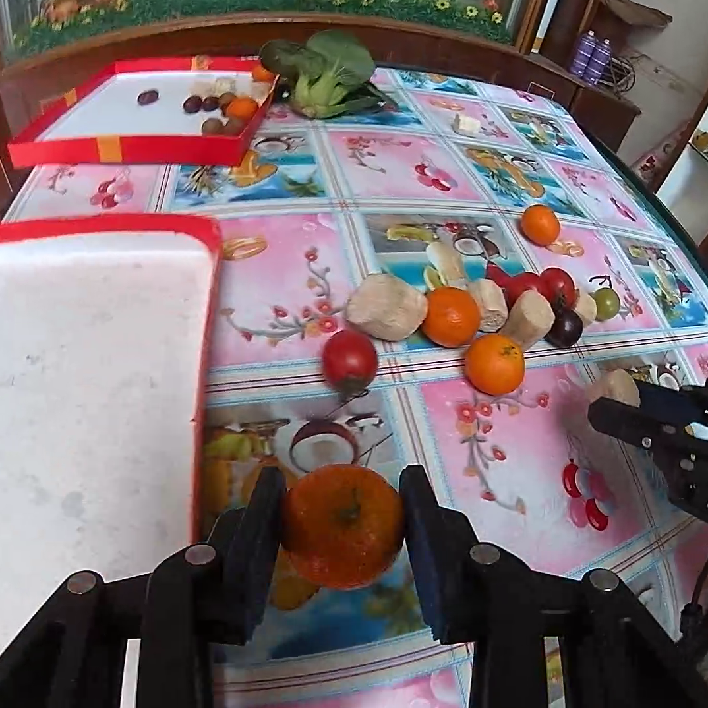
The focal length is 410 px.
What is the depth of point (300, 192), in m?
0.30
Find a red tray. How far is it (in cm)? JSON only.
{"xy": [84, 104], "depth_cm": 36.2}
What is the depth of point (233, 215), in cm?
27.9
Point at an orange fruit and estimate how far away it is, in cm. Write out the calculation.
Position in the image: (451, 324)
Opposite edges: (446, 347), (457, 288)
Size in the image = √((457 - 446)² + (347 - 288)²) = 60 px
Real size ≈ 3.5 cm
Depth = focal length · real size / size in the image = 410 · 3.5 / 60 = 23.9 cm
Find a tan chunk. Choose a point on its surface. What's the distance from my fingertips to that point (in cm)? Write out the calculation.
Where the fingertips would meet: pixel (340, 477), depth ≈ 13.1 cm
Tan chunk: pixel (388, 309), depth ≈ 21.1 cm
Forward = object depth - fingertip depth = 21.1 - 13.1 = 8.0 cm
Right of the fingertips ≈ 2.5 cm
Down from the fingertips ≈ -6.8 cm
Distance = √(forward² + right² + down²) = √(8.0² + 2.5² + (-6.8)²) = 10.8 cm
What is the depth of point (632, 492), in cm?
20.3
